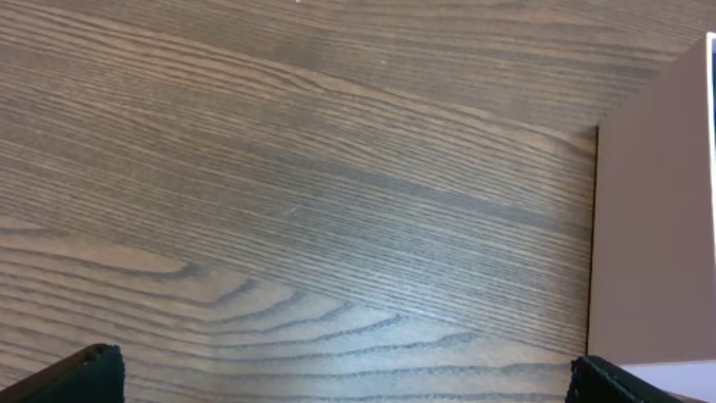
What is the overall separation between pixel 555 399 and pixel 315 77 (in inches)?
10.60

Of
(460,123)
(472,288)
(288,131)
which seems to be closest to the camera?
(472,288)

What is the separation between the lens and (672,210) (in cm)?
25.2

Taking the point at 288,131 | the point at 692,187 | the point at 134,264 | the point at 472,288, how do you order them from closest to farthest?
the point at 692,187 → the point at 134,264 → the point at 472,288 → the point at 288,131

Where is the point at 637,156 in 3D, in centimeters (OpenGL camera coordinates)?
(17.6, 2.9, -29.9)

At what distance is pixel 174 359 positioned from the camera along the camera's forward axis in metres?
0.264

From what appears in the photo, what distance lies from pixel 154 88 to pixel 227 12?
86 mm

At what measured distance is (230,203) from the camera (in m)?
0.303

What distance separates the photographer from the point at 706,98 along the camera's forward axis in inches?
9.95

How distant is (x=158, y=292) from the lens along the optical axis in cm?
27.7

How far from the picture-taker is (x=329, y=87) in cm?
34.6

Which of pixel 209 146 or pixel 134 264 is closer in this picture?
pixel 134 264

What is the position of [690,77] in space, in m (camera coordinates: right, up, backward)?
(0.190, 0.071, -0.270)

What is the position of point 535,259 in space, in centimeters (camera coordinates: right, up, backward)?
(12.0, -3.9, -31.8)

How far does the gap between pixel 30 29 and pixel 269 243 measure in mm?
239

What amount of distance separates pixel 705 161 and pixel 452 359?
0.172 meters

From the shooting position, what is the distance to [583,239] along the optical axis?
32.8cm

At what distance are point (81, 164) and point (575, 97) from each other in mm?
366

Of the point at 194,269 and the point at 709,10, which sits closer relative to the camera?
the point at 194,269

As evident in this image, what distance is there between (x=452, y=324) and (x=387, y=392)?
58 mm

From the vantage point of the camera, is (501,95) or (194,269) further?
(501,95)

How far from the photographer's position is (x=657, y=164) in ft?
0.906

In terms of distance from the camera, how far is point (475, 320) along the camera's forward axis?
11.69 inches
